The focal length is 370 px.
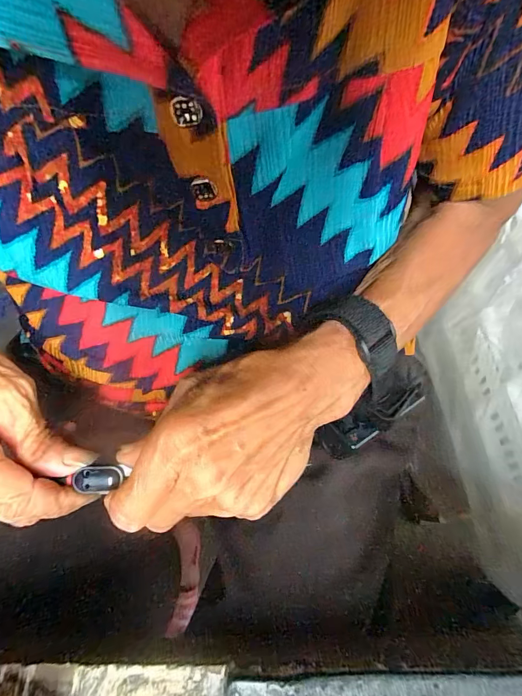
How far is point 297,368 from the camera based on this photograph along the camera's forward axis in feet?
0.591

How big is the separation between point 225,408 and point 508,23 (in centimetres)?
19.4

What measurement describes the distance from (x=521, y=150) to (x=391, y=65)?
10.0 cm

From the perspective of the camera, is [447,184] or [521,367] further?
[521,367]

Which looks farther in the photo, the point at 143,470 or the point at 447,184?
the point at 447,184

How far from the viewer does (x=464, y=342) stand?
17.29 inches

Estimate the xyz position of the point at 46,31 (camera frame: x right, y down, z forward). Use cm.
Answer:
(-6.3, -9.3, 10.8)

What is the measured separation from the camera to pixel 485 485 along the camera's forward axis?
1.321ft

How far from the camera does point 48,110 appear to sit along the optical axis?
0.488 ft

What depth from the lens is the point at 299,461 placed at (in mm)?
185

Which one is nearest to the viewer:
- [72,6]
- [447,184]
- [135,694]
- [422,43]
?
[72,6]

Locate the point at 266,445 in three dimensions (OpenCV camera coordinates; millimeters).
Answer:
(2, 45, 170)

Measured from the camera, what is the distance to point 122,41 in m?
0.113

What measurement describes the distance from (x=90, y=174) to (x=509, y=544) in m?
0.469

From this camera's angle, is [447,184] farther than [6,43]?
Yes

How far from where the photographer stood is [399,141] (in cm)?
16.1

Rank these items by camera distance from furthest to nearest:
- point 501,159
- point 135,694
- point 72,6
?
point 501,159 → point 135,694 → point 72,6

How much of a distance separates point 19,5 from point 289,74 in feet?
0.291

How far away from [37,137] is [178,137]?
65mm

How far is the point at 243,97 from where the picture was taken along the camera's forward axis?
145 mm

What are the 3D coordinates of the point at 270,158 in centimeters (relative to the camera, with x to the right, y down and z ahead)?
(0.4, -8.5, 16.6)

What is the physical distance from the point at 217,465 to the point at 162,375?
9.9 cm

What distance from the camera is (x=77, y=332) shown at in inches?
8.63
